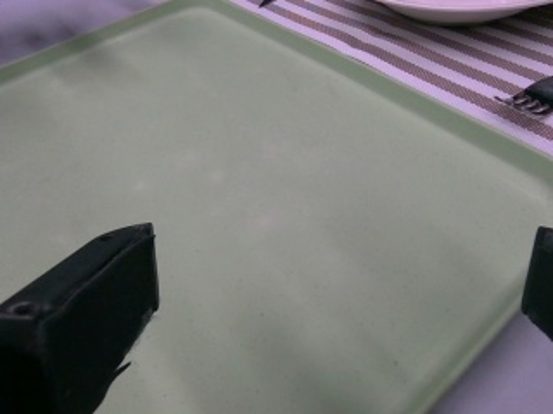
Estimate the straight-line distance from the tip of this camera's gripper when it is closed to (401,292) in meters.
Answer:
0.06

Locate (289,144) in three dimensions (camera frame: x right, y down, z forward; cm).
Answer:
(0.8, -3.7, 21.8)

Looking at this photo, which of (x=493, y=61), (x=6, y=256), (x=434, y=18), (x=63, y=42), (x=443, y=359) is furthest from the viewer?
(x=63, y=42)

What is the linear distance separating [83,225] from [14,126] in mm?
127

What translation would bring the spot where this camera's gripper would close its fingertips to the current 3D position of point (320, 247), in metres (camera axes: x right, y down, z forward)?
(0.004, 0.010, 0.061)

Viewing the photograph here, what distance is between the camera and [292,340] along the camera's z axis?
14.8cm

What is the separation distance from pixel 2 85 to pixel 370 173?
0.995ft

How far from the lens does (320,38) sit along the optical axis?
29.1cm

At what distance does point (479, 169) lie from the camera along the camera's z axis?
183mm

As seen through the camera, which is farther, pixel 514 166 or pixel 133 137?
pixel 133 137

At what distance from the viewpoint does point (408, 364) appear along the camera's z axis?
13.4 cm

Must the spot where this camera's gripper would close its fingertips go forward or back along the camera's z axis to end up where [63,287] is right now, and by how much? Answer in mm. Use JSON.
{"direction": "back", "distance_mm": 49}

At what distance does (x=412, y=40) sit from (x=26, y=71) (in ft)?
1.01

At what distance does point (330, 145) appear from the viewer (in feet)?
0.69

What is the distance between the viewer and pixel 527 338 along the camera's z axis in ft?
0.43

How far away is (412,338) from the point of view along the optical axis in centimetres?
14.0

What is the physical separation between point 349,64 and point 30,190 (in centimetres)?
21.3

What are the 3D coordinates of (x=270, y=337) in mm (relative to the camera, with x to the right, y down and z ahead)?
(-2, 52, 150)

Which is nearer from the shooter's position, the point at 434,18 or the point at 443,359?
the point at 443,359

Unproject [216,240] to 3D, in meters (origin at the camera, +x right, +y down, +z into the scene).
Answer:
(-0.028, 0.016, 0.184)

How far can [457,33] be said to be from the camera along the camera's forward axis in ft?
0.87

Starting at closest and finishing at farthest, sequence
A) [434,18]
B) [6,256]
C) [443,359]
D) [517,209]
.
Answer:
[443,359] < [517,209] < [6,256] < [434,18]

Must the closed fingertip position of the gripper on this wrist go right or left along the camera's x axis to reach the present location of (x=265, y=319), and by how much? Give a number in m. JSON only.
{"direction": "left", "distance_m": 0.021}

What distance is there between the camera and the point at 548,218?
16.0 centimetres

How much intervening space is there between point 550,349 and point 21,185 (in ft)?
0.92

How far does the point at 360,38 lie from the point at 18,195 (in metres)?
0.25

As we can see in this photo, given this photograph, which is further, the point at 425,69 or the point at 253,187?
the point at 425,69
